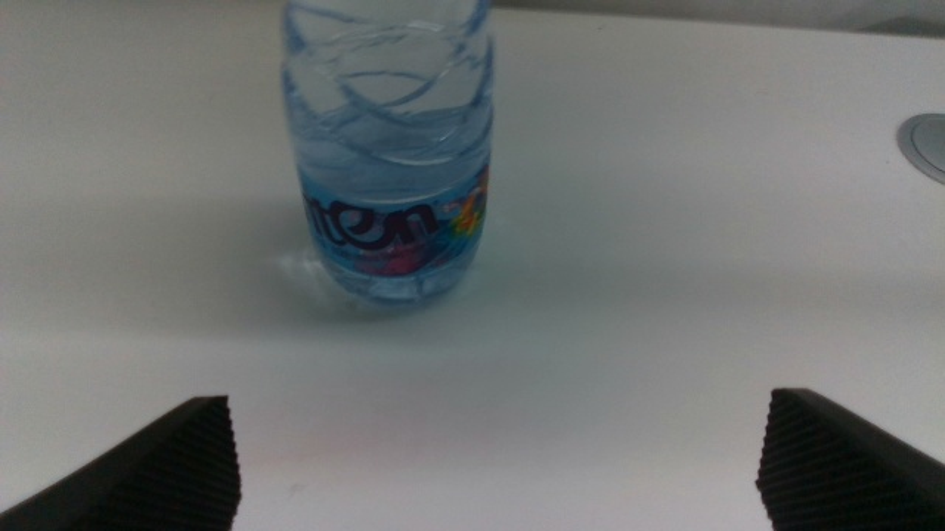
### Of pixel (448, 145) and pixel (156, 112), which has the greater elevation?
Pixel (448, 145) is higher.

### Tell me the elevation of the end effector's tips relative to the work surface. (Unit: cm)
The drop is 10.1 cm.

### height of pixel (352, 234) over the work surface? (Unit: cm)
Its height is 3.9 cm.

